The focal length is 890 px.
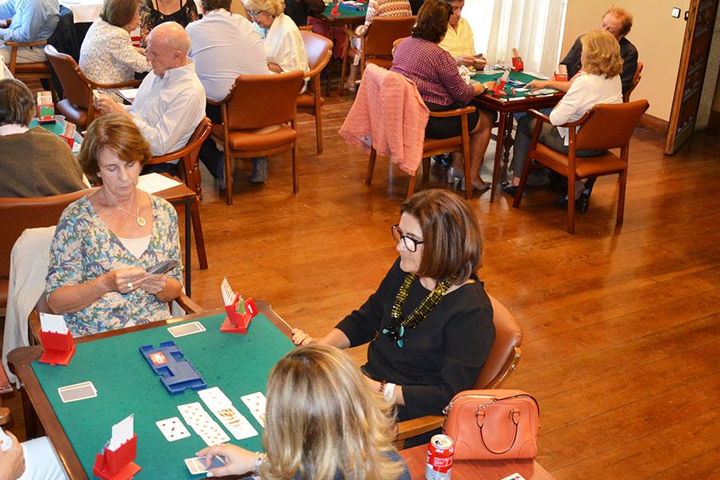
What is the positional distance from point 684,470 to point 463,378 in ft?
4.84

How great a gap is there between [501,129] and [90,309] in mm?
3861

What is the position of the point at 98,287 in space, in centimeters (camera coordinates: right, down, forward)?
(-87, 16, 297)

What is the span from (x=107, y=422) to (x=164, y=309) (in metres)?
0.87

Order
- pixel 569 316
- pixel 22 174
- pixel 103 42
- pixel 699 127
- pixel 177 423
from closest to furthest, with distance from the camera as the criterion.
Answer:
pixel 177 423
pixel 22 174
pixel 569 316
pixel 103 42
pixel 699 127

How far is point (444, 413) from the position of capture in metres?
2.60

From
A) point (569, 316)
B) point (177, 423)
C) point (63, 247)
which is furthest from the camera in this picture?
point (569, 316)

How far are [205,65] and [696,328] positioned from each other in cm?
342

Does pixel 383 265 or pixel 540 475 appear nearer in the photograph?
pixel 540 475

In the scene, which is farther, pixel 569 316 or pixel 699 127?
pixel 699 127

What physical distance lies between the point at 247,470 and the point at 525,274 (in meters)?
3.30

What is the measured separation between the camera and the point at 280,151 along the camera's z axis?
19.6 feet

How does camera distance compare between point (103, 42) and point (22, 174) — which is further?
point (103, 42)

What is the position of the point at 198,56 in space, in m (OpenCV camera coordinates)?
(-1.07, -1.21, 5.88)

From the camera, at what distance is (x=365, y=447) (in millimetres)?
1877

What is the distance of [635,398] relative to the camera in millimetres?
4106

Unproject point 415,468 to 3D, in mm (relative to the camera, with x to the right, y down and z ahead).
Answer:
(155, 640, 2511)

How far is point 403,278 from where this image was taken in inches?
118

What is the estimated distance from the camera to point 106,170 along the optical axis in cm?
307

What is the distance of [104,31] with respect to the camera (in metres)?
5.72

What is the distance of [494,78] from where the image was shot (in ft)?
21.5

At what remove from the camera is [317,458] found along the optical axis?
1843 mm

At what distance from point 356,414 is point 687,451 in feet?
7.84
